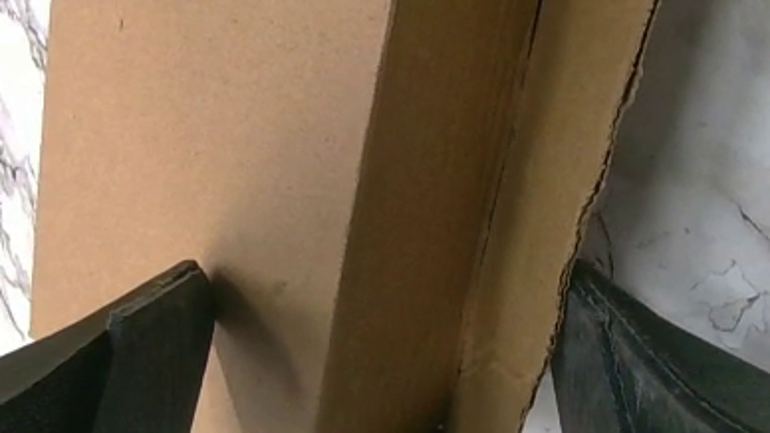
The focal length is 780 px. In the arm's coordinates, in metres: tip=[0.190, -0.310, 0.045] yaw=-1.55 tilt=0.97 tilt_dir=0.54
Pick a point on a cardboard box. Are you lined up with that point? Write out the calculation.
Cardboard box: pixel (322, 92)
Where the gripper would land if lowered vertically: (378, 277)
Gap right in the picture ≈ 0.004 m
Gap up in the picture ≈ 0.035 m
Picture right, in the arm's axes = (cos(yaw), sin(yaw)) = (cos(-1.55), sin(-1.55)) = (0.021, -1.000)
Picture up, in the arm's axes = (-sin(yaw), cos(yaw)) = (1.000, 0.021)
Move = gap right × picture right + gap up × picture up = 0.004 × (0.021, -1.000) + 0.035 × (1.000, 0.021) = (0.035, -0.003) m
New position = tip + move = (0.190, -0.310) + (0.035, -0.003) = (0.225, -0.313) m
Distance to move = √(0.035² + (-0.003)²) = 0.035 m
Lined up (within 0.02 m)? 0.035 ≥ 0.02, so no
